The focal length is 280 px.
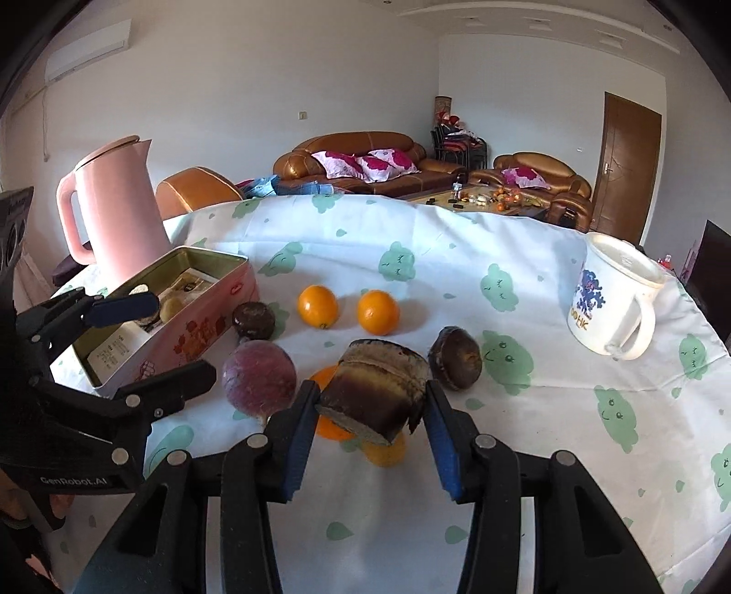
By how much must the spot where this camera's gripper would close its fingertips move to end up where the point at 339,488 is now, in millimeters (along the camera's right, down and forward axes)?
(-18, 62, 8)

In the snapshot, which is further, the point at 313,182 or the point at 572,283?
the point at 313,182

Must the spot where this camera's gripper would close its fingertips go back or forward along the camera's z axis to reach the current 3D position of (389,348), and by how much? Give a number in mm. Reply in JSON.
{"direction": "back", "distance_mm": 20}

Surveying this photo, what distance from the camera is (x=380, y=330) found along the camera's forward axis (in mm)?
231

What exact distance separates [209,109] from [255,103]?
45.5 centimetres

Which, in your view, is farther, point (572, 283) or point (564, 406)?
point (572, 283)

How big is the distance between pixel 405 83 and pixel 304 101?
1.680 m

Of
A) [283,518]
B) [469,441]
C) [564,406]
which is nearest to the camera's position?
[469,441]

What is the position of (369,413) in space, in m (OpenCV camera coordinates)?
(0.000, 0.035, 0.096)

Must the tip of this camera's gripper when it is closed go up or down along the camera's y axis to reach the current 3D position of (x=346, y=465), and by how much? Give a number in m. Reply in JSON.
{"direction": "down", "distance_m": 0.053}

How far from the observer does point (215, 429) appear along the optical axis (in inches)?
6.41

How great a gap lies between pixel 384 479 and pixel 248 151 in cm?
278.4

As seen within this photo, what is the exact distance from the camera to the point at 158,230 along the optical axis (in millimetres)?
331

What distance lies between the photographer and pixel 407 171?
2.706 m

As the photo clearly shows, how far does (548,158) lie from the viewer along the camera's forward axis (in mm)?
2637

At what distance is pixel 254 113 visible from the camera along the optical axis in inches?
76.45

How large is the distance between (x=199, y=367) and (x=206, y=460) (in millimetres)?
59

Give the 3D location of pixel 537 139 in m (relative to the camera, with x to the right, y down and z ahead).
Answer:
(2.315, -2.410, 2.777)

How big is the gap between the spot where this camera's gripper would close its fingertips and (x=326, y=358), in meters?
0.098

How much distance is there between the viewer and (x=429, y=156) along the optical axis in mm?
3691

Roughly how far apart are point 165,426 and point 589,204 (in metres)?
3.630

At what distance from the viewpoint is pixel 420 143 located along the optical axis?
140.61 inches

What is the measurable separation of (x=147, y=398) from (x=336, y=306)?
17.7 centimetres

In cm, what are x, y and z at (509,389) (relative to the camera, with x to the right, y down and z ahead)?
(10.5, 5.6, 18.7)

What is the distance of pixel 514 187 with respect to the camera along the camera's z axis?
2.563 m

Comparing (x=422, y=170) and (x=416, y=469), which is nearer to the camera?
(x=416, y=469)

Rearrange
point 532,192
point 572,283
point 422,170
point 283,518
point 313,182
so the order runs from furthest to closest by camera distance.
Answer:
point 422,170 > point 532,192 > point 313,182 > point 572,283 > point 283,518
